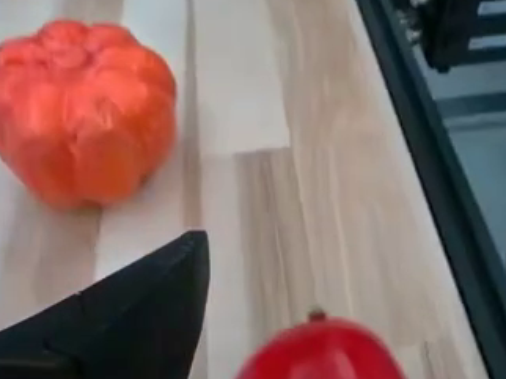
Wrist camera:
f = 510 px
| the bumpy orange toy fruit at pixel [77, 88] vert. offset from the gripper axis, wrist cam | 1.7cm up |
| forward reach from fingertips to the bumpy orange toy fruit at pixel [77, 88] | 9.3cm |
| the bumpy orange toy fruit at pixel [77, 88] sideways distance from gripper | 9.9cm left |
